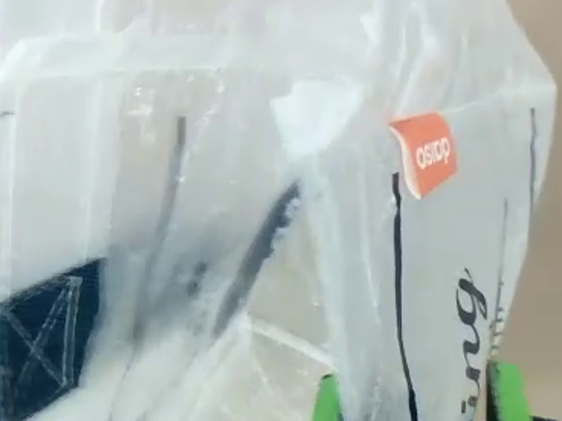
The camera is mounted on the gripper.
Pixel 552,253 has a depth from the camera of 31.1 centimetres.
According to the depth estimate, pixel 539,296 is 31.9 centimetres from the camera.
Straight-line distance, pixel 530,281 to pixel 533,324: 2.9 centimetres.
